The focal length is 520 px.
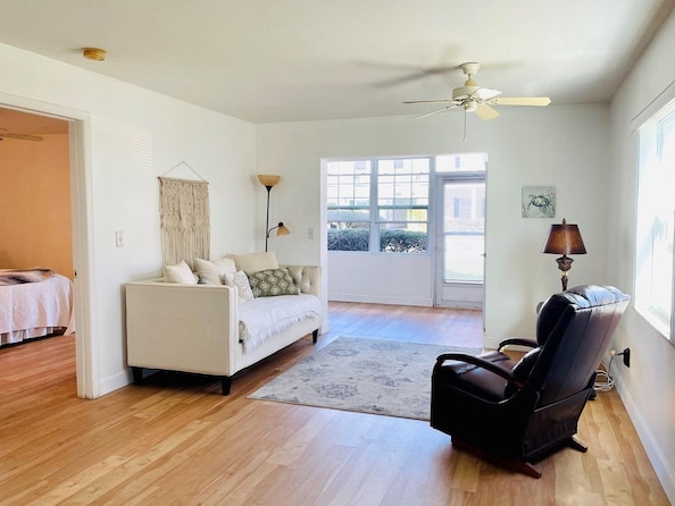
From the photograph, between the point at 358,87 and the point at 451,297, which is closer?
the point at 358,87

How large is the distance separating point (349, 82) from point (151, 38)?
1534 mm

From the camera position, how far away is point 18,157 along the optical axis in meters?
6.76

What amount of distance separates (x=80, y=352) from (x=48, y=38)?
2106 mm

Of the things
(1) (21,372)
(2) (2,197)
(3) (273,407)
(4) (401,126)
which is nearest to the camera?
(3) (273,407)

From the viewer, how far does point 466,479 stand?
259 cm

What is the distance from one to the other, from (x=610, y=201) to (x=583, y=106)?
93 centimetres

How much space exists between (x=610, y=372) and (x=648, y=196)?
1.56m

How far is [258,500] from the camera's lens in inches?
94.4

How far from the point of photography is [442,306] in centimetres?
754

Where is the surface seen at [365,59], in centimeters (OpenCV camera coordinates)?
(18, -127, 341)

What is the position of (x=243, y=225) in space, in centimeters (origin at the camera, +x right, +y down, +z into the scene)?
(-103, -31, 577)

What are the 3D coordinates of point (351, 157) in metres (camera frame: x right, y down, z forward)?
(0.15, -1.04, 5.63)

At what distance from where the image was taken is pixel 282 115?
5.39 meters

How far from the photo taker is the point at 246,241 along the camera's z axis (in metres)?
5.83

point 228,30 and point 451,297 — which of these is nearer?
point 228,30

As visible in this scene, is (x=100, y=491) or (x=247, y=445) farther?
(x=247, y=445)

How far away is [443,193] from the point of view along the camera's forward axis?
7542 mm

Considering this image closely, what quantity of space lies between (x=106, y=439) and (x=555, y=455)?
254 centimetres

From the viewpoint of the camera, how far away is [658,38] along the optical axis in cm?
284

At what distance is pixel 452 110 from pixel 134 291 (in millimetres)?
3364

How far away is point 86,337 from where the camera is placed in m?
3.79

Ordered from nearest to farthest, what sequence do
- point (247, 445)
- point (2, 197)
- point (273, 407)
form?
point (247, 445)
point (273, 407)
point (2, 197)
